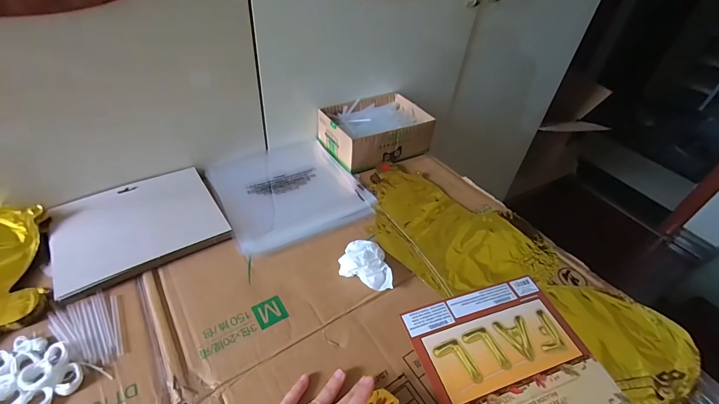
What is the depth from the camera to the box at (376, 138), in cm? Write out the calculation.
Edge pixels: (323, 145), (434, 117)
Real size parallel to the image plane ≈ 21.7 cm
Apparent size = sqrt((434 - 323)^2 + (145 - 117)^2) = 114 px
Focal length ≈ 350 px
Depth = focal length * real size / apparent size = 350 * 21.7 / 114 = 66.6 cm
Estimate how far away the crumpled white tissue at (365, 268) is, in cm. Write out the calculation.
Edge pixels: (338, 272), (392, 271)
Real size parallel to the image plane ≈ 6.9 cm
Apparent size = sqrt((392 - 338)^2 + (272 - 271)^2) = 54 px
Depth = focal length * real size / apparent size = 350 * 6.9 / 54 = 44.7 cm
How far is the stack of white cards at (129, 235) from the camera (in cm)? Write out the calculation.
Edge pixels: (50, 270), (216, 203)
Real size parallel to the image plane ≈ 24.3 cm
Apparent size = sqrt((216 - 50)^2 + (270 - 203)^2) = 179 px
Depth = focal length * real size / apparent size = 350 * 24.3 / 179 = 47.5 cm
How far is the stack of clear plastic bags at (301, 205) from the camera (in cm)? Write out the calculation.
Edge pixels: (237, 243), (371, 194)
Real size parallel to the image plane ≈ 23.4 cm
Apparent size = sqrt((371 - 237)^2 + (243 - 194)^2) = 143 px
Depth = focal length * real size / apparent size = 350 * 23.4 / 143 = 57.3 cm
